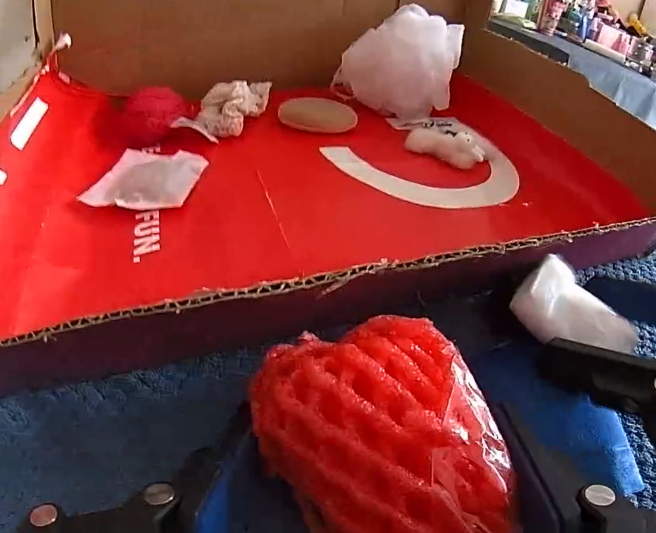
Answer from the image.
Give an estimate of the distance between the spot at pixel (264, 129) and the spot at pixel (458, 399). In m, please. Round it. I get 0.23 meters.
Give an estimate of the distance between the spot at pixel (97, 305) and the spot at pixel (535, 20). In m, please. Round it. I get 1.51 meters.
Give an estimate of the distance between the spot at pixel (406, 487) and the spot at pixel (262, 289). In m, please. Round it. I get 0.06 meters.
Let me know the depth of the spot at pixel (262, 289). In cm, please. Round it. Around 11 centimeters.
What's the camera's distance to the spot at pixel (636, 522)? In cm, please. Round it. Approximately 5 centimeters.
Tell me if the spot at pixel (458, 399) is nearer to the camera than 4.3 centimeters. Nope
